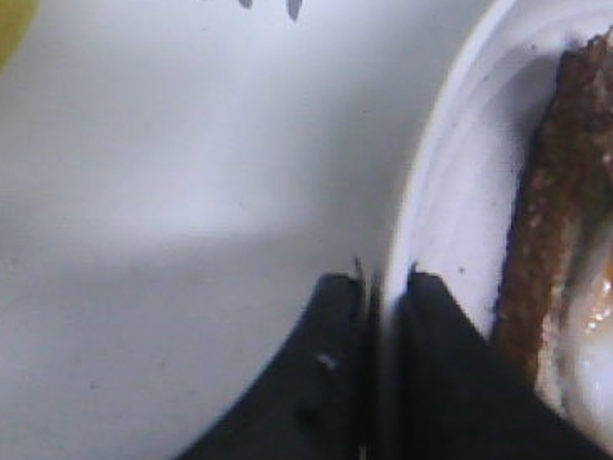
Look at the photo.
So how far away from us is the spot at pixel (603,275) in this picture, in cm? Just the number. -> 16.3
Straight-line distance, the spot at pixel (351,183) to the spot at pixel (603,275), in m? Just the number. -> 0.057
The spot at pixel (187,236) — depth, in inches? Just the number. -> 6.3
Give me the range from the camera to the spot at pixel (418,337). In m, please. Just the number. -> 0.101
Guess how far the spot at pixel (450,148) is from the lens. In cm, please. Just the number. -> 15.9
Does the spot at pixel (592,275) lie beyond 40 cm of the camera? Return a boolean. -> false
